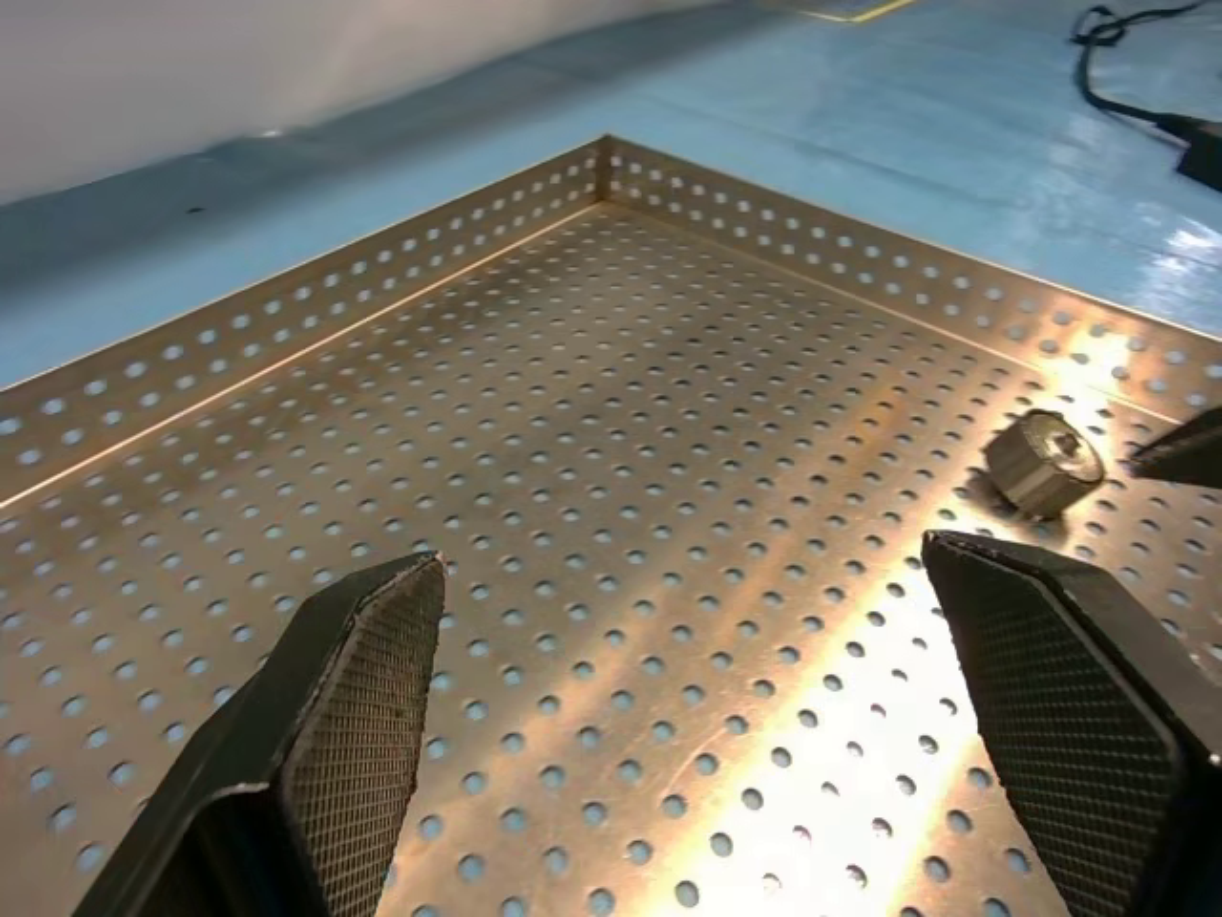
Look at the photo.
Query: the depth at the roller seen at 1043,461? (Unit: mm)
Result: roughly 271 mm
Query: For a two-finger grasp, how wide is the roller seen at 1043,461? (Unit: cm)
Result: roughly 3.9 cm
